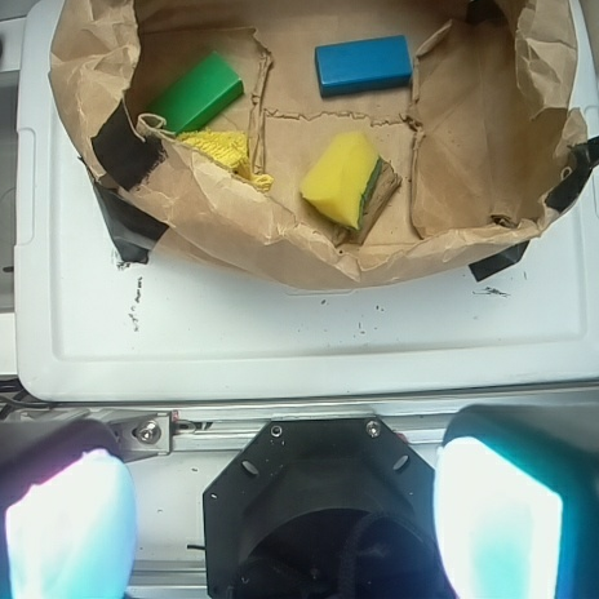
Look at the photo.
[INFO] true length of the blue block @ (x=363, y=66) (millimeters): 63
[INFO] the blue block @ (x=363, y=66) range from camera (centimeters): 27.6
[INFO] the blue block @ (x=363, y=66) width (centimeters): 3.4
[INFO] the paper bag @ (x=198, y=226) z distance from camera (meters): 0.178
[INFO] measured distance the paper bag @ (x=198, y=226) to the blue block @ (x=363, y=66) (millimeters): 181
